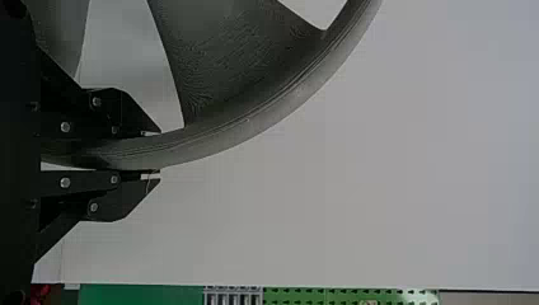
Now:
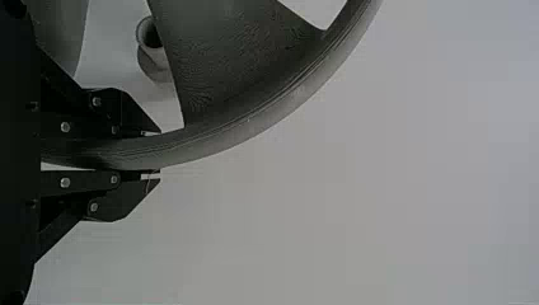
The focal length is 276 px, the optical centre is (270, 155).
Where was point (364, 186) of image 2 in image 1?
[395, 167]
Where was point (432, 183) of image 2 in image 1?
[465, 164]
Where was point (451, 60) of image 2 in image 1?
[484, 39]
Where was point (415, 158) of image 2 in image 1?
[446, 139]
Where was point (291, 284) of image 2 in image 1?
[326, 262]
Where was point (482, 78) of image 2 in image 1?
[517, 55]
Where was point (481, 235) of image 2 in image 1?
[517, 216]
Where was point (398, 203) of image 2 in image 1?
[430, 184]
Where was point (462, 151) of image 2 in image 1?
[496, 131]
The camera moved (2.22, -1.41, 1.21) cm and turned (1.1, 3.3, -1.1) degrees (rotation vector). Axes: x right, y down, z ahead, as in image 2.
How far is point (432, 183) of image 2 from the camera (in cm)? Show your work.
In image 1: (465, 164)
Lens distortion: small
Without the rotation = (465, 164) rotated by (-1.1, -3.3, 1.1) degrees = (442, 172)
Parallax in y = 172 - 183 = -11 px
Pixels from centre = 172 - 155 = 17 px
Depth = (focal length * move down - pixels from centre * move ahead) / parallax = (276 * (-1.41) - 17 * 1.21) / (-11) = (-389.16 - 20.57) / (-11) = -409.73 / (-11) = 37.2 cm
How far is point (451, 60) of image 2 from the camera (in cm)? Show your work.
In image 1: (484, 39)
Lens distortion: small
Without the rotation = (484, 39) rotated by (-1.1, -3.3, 1.1) degrees = (460, 54)
Parallax in x = 460 - 451 = 9 px, too small to triangulate
Estimated depth: about 39.5 cm
